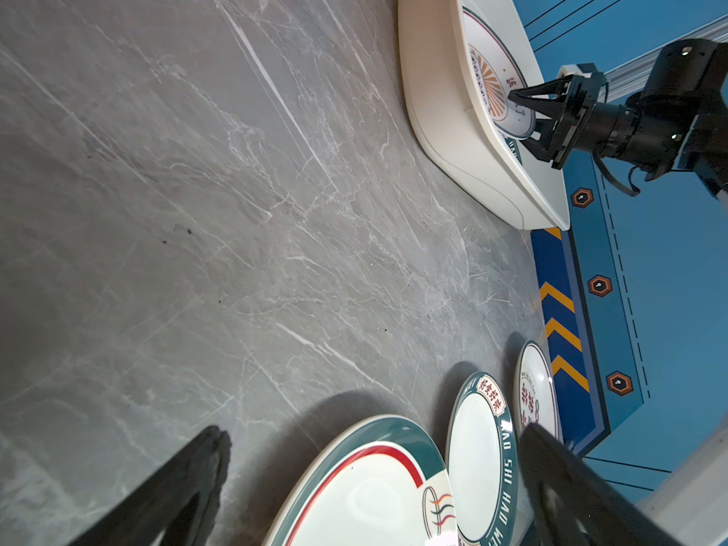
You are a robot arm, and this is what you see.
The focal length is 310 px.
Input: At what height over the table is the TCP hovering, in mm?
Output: The tool tip's height over the table is 106 mm.
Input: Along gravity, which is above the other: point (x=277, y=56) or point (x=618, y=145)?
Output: The one that's higher is point (x=618, y=145).
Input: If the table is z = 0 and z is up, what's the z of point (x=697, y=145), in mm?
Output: Measured up from the table, point (x=697, y=145) is at 245 mm.
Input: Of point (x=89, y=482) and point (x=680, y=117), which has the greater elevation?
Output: The one that's higher is point (x=680, y=117).
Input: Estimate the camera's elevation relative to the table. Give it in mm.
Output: The camera is 176 mm above the table.
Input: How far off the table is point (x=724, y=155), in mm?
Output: Measured up from the table, point (x=724, y=155) is at 262 mm.
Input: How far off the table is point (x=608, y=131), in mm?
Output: Measured up from the table, point (x=608, y=131) is at 175 mm.
